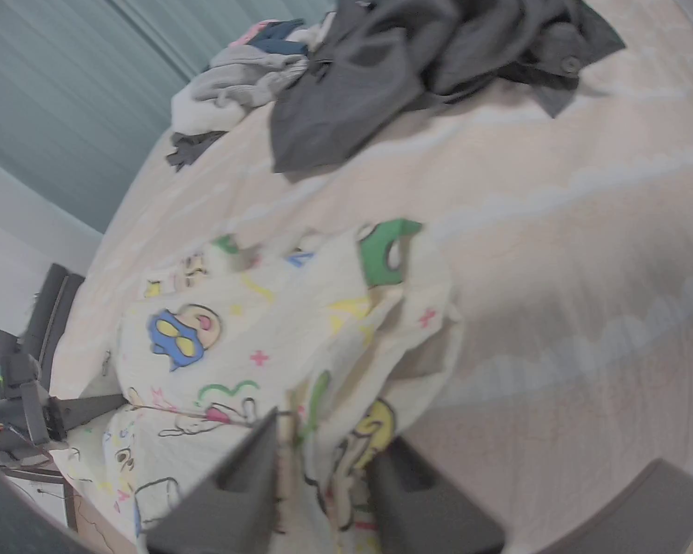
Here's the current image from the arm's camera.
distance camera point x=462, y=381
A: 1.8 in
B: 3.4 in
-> B: 3.4 in
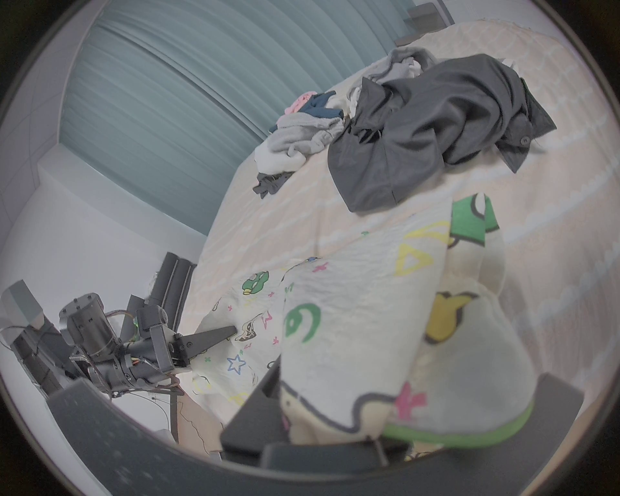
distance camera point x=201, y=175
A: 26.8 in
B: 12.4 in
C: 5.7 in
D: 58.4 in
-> D: 58.4 in
